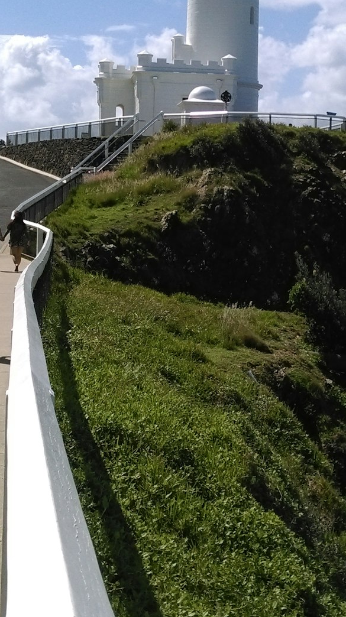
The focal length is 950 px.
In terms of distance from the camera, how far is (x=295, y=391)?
16.9m

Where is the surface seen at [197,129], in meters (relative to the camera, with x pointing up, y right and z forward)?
(5.57, 0.77, 29.18)

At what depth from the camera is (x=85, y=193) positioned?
25.8m

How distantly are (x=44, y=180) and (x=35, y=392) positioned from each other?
32.8 metres

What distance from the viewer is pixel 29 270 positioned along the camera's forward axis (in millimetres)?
9958

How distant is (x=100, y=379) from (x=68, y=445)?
3150 millimetres

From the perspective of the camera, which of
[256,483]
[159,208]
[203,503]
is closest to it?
[203,503]

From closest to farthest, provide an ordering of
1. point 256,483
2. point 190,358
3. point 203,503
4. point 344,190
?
1. point 203,503
2. point 256,483
3. point 190,358
4. point 344,190

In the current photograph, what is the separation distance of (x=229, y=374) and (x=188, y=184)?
12.1 meters

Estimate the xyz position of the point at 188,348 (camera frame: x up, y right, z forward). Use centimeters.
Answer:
(-63, 25, 1515)

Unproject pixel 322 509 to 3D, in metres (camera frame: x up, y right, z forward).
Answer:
(-2.64, 1.98, 12.74)

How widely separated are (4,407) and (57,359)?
1.55 meters

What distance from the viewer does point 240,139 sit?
28042 millimetres

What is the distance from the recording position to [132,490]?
7.59m

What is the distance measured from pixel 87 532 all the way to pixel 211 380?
1135cm

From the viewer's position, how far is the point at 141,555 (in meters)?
6.41

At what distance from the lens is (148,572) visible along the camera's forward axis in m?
6.25

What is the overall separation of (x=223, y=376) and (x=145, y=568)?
8365 mm

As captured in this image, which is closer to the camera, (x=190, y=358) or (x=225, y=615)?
(x=225, y=615)

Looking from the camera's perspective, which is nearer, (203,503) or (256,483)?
(203,503)

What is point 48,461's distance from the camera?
2.81m

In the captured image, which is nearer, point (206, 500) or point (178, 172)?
point (206, 500)

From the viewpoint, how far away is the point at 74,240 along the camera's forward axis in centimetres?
2096
